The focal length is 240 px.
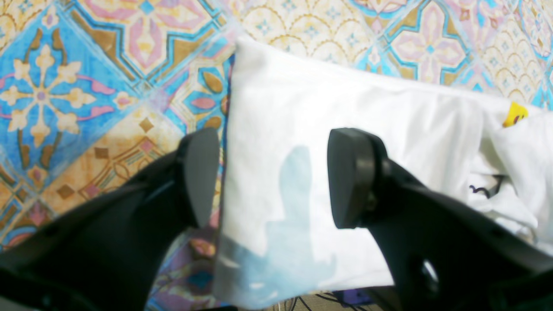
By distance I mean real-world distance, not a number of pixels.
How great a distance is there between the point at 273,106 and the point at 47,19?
0.506ft

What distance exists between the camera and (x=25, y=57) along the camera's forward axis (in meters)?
0.144

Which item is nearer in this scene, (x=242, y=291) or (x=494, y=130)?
(x=242, y=291)

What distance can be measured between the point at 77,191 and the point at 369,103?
8.34 inches

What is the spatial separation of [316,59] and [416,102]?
9.0cm

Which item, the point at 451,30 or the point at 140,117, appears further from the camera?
the point at 451,30

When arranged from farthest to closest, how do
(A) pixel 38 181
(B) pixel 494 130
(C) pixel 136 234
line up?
(B) pixel 494 130 → (A) pixel 38 181 → (C) pixel 136 234

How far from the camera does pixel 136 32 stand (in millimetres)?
158

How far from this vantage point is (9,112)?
0.143 meters

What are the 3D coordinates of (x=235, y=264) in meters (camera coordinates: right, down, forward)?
(-0.032, 0.074, 0.164)

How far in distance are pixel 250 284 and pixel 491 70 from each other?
12.00 inches

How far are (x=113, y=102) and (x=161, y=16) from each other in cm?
6.8

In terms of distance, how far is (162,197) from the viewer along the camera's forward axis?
0.074 meters

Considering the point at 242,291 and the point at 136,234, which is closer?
the point at 136,234

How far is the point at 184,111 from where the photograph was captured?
0.543ft

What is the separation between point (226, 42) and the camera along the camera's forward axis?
173 millimetres

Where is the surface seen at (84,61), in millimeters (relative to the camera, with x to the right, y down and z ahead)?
(-129, -63, 151)

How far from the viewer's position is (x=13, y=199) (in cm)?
14.4

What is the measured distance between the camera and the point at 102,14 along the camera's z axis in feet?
0.501

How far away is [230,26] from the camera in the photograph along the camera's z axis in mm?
173

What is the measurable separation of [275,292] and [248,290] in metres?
0.019

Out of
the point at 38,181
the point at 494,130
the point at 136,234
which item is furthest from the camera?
the point at 494,130

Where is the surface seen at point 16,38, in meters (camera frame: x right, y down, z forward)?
(-0.167, -0.075, 0.143)
